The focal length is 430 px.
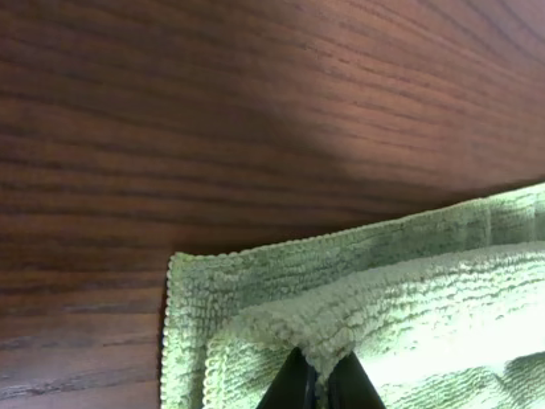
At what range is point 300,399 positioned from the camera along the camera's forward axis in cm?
6.8

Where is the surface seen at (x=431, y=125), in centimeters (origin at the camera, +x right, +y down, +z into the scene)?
(6.6, -3.3, 17.3)

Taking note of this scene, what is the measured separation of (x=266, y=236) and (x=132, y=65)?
59mm

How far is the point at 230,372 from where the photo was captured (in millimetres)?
118

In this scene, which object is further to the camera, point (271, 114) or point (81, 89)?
point (271, 114)

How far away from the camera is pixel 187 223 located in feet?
0.39

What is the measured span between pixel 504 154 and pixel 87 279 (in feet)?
0.64

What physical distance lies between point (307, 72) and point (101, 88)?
0.06 metres

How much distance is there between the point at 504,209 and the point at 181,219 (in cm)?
15.6

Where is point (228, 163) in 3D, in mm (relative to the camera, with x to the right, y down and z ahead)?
(-12, -12, 124)

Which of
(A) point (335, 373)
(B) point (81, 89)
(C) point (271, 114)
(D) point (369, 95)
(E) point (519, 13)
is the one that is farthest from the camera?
(E) point (519, 13)

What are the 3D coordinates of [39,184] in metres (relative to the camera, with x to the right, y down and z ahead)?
(-0.051, -0.004, 0.100)

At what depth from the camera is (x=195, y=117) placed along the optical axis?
11.8cm

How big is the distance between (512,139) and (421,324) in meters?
0.14

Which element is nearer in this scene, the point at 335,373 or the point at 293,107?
the point at 335,373

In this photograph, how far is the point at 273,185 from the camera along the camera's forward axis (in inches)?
5.24

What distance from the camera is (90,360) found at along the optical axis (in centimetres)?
10.8

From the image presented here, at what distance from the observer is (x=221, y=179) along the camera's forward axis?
12.3cm

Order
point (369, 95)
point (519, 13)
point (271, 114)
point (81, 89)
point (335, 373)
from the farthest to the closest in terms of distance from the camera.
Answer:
point (519, 13), point (369, 95), point (271, 114), point (81, 89), point (335, 373)

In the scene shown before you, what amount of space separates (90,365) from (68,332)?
1.0 cm

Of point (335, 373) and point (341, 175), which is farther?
point (341, 175)

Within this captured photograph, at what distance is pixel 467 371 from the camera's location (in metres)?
0.17

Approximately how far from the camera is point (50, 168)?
3.97 inches
